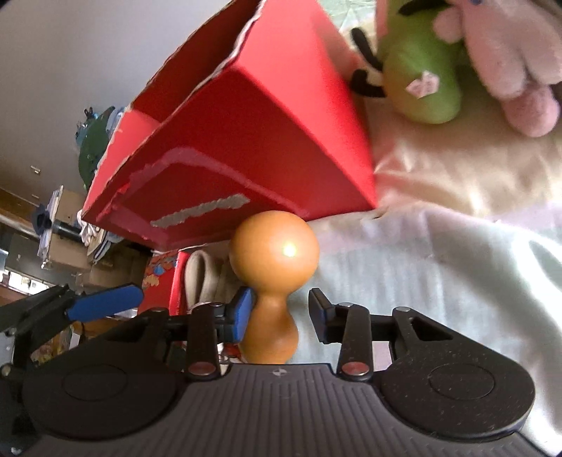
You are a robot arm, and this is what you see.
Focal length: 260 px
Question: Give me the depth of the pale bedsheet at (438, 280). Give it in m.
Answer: approximately 0.120m

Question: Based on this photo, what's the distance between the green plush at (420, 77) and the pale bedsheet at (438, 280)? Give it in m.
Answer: approximately 0.112m

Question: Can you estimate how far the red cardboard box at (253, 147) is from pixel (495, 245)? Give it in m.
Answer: approximately 0.129m

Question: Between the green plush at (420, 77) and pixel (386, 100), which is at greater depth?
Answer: pixel (386, 100)

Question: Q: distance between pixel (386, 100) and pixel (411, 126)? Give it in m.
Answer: approximately 0.036m

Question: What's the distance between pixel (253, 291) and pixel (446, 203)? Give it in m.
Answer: approximately 0.115m

